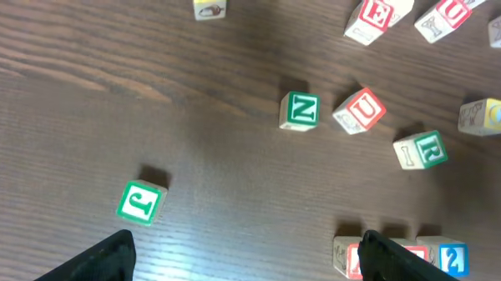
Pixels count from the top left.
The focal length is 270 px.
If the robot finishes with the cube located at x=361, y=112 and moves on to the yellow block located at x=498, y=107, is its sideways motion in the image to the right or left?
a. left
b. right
b.
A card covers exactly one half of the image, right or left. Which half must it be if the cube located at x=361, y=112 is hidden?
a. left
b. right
b.
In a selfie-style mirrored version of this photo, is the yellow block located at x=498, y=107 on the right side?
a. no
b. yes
a.
